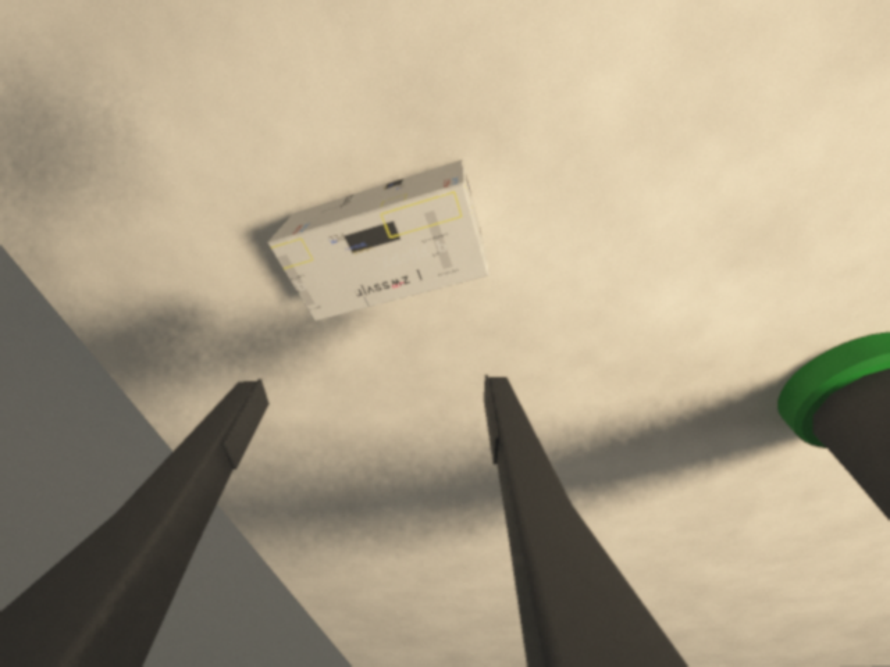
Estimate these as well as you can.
How much more forward travel do the fingers need to be level with the spot at (213, 28)? Approx. 9.4 cm.
Give me the range from the camera to the spot at (234, 100). It's roughly 17.7 cm from the lens.
Please estimate the fingertips' distance from the box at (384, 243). The fingertips are 6.7 cm from the box.
From the tips of the fingers, how far forward along the approach axis is the spot at (365, 78)? 9.3 cm.
How far left or right of the fingertips is the spot at (234, 100)? Just about 6.5 cm to the left.
